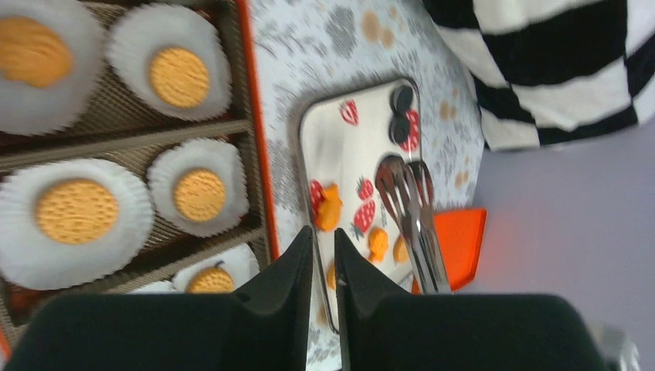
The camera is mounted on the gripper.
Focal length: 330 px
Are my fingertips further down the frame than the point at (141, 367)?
no
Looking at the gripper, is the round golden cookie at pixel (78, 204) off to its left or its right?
left
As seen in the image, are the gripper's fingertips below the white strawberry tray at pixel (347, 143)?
yes
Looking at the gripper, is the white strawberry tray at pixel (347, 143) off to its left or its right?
right
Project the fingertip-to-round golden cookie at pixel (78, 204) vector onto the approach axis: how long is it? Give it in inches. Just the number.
2.4
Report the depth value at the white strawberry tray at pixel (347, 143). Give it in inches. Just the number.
18.0
